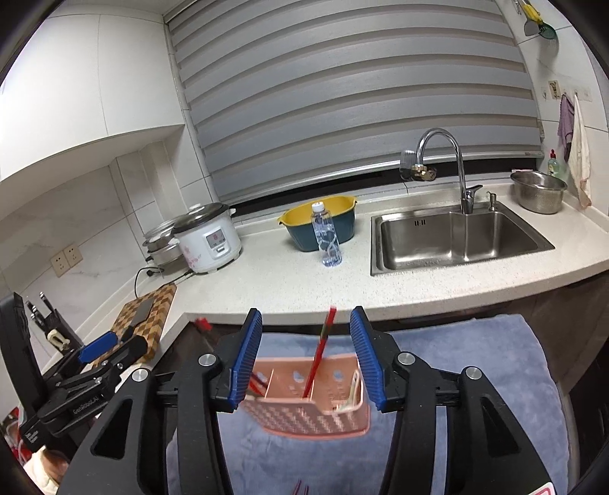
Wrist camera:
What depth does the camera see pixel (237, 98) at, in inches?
34.0 inches
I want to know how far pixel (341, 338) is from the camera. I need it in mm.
480 millimeters
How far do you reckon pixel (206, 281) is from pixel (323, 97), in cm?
85.4 centimeters
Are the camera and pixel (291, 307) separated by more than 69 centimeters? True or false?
false
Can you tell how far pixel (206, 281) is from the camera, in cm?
81.6 centimeters
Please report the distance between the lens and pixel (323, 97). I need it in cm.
79.6 centimeters
